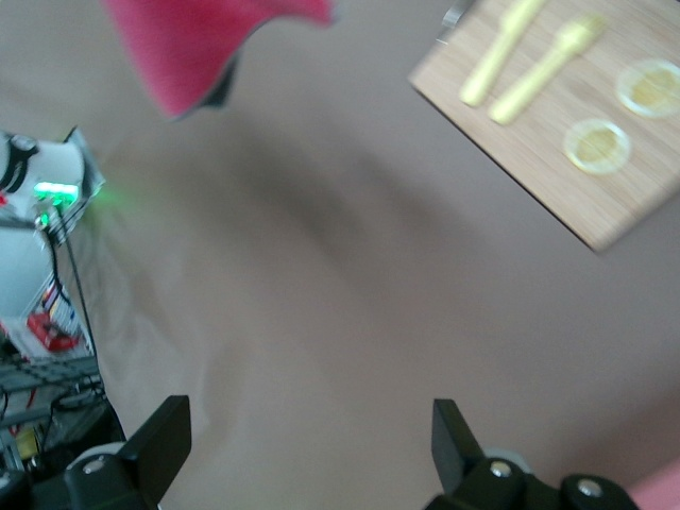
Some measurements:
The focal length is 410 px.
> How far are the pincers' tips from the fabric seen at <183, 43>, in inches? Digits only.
11.5
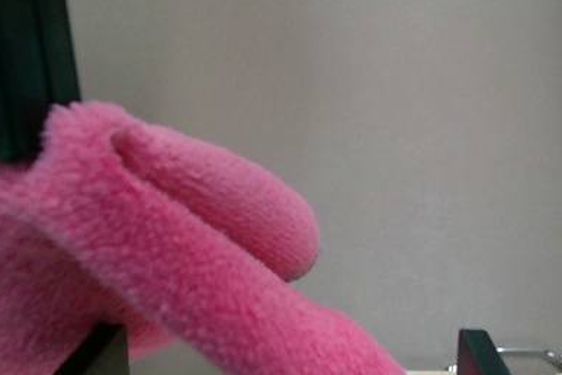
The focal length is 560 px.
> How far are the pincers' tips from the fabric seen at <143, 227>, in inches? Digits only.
2.9
